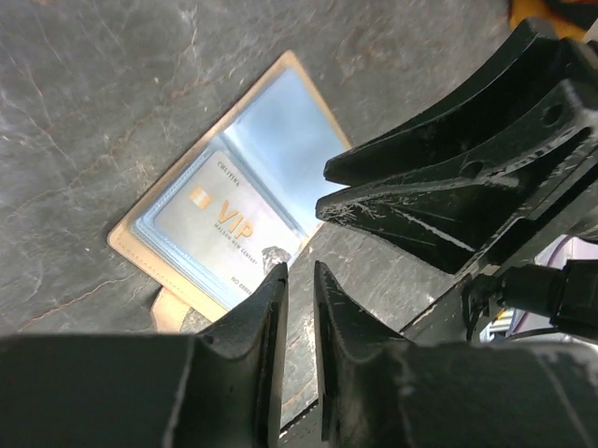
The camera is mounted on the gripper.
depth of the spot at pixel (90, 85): 0.17 m
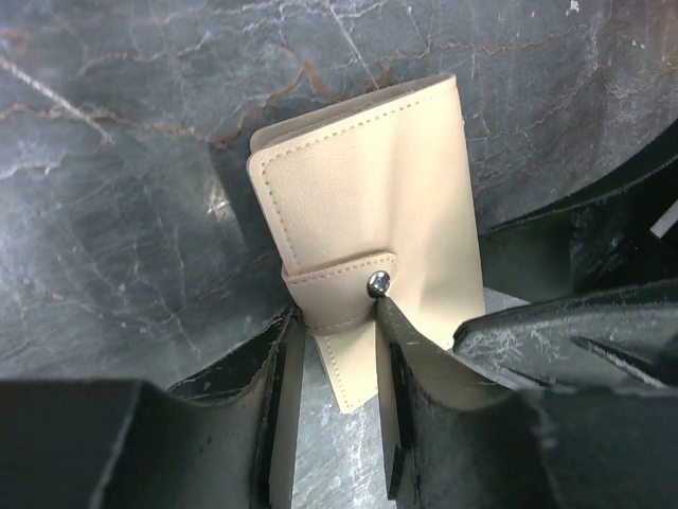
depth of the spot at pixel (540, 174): 0.21 m
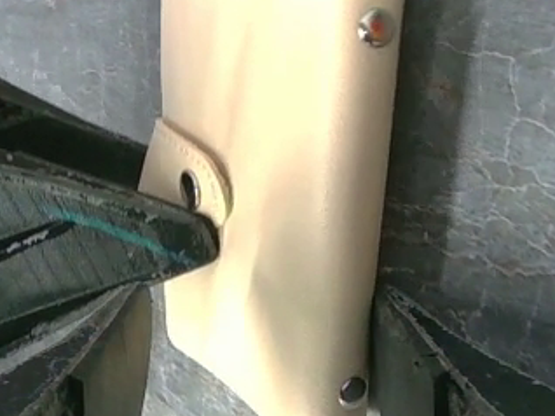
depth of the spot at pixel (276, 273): 0.15 m
